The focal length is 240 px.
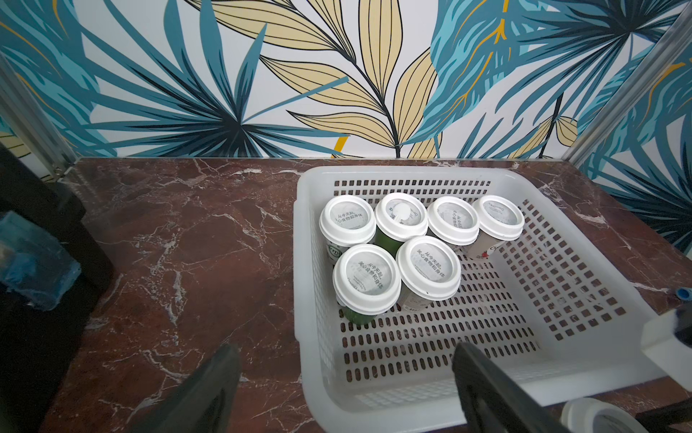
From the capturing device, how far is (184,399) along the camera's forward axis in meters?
0.066

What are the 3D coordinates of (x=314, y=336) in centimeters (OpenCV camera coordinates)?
(-2.4, 8.7, 18.7)

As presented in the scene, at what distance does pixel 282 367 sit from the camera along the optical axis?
262 millimetres

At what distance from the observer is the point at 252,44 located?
0.393 metres

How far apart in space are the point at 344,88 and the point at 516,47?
1.149 feet

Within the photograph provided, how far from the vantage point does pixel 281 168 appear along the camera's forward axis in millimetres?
481

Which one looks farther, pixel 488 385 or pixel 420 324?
pixel 420 324

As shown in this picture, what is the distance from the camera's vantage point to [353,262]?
0.263 metres

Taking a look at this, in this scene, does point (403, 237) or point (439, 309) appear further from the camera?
point (439, 309)

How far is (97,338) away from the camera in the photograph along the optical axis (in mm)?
257

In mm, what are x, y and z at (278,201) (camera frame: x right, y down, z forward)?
(-117, -22, 422)

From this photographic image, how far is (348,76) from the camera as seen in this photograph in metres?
0.454

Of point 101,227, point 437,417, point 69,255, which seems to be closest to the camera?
point 437,417

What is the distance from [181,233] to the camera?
35.4 cm

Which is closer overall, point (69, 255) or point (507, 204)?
point (69, 255)

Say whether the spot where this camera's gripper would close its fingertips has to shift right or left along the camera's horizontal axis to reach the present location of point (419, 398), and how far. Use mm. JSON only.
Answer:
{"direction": "right", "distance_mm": 57}

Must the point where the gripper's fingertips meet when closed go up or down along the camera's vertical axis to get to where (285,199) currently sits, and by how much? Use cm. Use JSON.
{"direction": "up", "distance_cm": 7.7}

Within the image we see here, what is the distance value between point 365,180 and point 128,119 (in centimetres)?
43.8

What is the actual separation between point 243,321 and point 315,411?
0.542 ft

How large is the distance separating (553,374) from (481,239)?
17.6cm

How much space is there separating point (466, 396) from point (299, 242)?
0.181 meters

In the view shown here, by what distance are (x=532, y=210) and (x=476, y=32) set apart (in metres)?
0.325

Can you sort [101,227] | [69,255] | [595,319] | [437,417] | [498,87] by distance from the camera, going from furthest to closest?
[498,87] > [101,227] > [595,319] > [69,255] > [437,417]

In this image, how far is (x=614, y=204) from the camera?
55.7cm

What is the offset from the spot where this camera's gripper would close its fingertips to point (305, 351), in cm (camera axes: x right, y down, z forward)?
(-2.9, 4.3, 8.4)

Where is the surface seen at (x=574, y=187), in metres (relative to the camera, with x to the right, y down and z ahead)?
(0.550, -0.064, 0.581)

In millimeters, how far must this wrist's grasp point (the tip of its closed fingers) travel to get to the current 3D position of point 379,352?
213
